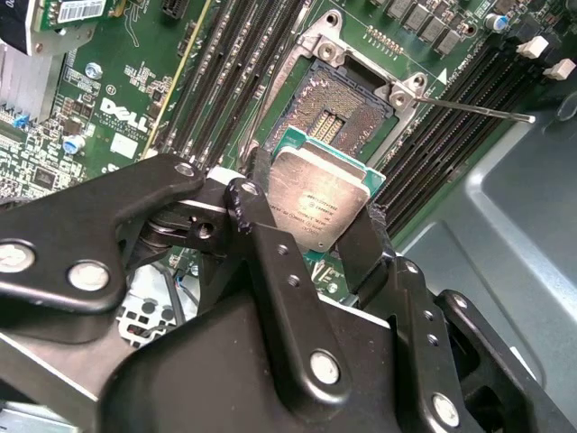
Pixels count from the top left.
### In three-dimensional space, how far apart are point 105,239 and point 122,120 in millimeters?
151 mm

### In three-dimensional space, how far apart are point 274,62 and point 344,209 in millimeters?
87 mm

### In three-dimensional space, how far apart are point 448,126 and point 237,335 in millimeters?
180 mm

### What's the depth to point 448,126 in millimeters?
199 mm

